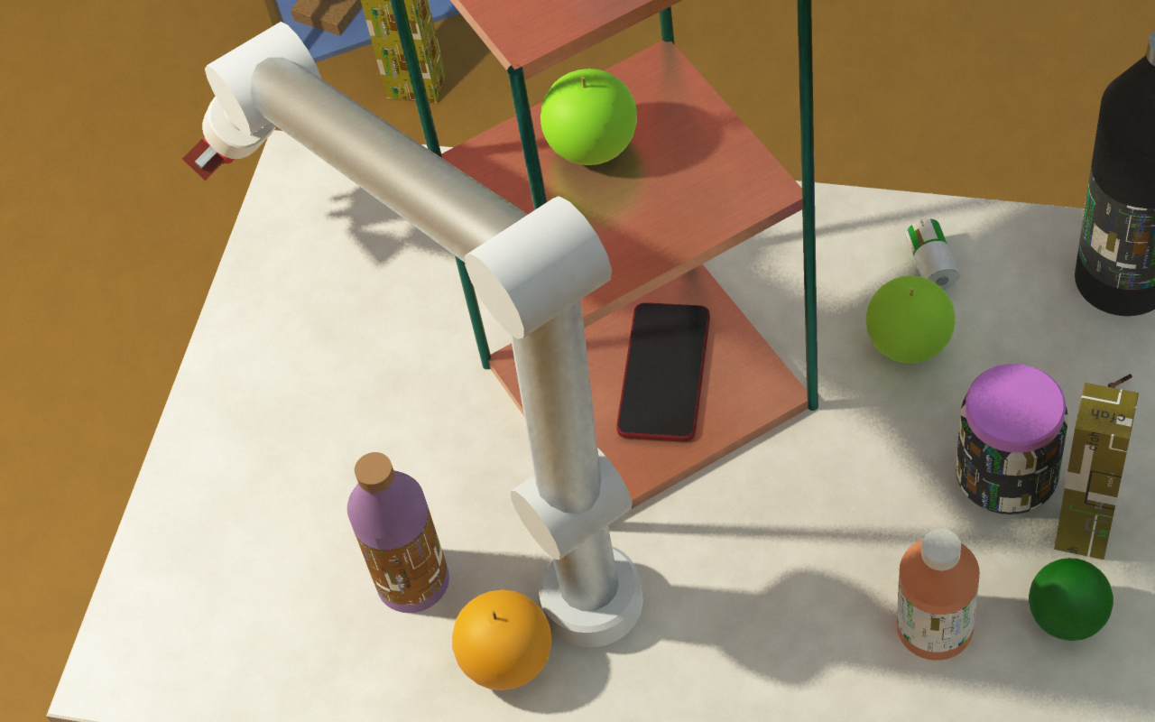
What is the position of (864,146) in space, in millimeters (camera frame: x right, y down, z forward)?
(399, -297, 2855)

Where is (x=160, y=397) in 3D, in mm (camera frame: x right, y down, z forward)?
(-555, 49, 2737)

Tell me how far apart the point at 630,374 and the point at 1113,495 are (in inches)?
17.53

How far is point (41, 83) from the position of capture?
3.093 metres

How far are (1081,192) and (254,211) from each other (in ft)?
4.074

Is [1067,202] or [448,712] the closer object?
[448,712]

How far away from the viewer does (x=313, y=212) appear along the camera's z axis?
2026 mm

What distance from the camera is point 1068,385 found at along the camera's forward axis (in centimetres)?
182.0

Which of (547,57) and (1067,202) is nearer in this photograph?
(547,57)

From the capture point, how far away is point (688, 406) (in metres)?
1.824

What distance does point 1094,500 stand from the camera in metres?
1.649

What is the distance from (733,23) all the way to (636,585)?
147.7cm

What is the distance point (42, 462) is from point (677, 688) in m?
1.280

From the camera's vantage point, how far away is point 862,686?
66.03 inches

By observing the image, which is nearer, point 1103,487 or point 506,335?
point 1103,487

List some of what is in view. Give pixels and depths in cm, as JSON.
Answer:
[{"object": "phone", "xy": [663, 372], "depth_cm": 184.8}, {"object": "jar", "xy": [1011, 439], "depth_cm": 166.5}]

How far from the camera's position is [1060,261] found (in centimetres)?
189.8

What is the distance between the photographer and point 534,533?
1613 millimetres
